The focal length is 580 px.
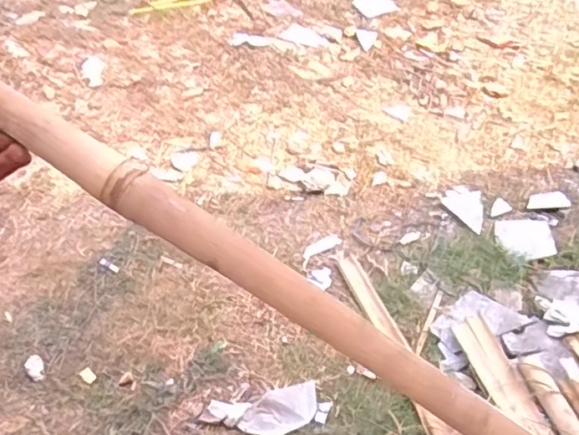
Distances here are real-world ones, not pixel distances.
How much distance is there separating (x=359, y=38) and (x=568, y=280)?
3.083ft

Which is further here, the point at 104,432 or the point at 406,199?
the point at 406,199

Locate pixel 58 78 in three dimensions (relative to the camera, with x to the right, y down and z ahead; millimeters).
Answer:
(-574, -340, 1538)

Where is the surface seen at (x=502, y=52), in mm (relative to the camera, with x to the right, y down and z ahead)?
(594, -447, 1622)

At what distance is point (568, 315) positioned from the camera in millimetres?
945

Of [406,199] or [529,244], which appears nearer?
[529,244]

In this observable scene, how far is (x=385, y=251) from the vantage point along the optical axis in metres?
1.10

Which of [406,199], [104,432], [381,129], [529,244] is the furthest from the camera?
[381,129]

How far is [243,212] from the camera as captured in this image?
119.1 centimetres

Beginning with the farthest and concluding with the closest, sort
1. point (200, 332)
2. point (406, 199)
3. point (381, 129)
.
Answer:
point (381, 129) > point (406, 199) > point (200, 332)

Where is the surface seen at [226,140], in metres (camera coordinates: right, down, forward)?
(-0.139, -0.171, 1.375)

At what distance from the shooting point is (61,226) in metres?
1.16

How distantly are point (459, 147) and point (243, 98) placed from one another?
0.54 meters

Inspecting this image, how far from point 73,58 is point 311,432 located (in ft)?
3.95

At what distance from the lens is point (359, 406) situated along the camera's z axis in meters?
0.85

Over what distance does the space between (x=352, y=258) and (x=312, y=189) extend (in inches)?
8.51

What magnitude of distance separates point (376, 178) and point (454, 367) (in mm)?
484

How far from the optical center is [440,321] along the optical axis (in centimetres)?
97.0

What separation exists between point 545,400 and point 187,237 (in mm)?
729

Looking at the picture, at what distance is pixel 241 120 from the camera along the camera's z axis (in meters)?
1.42

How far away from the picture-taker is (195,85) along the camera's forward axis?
1511 millimetres

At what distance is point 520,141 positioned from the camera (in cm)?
134.3
